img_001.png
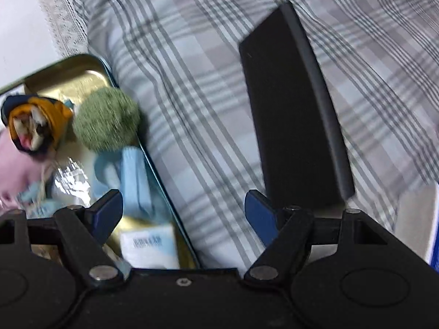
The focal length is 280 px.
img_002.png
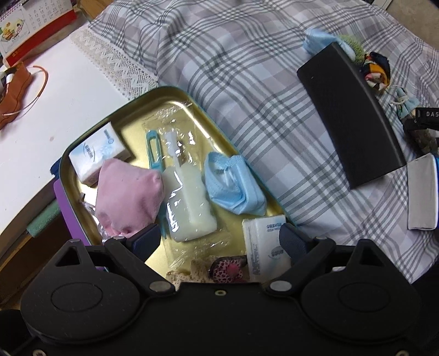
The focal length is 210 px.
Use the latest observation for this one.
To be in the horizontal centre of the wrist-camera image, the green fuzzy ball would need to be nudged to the left.
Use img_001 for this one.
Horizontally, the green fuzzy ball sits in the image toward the left.
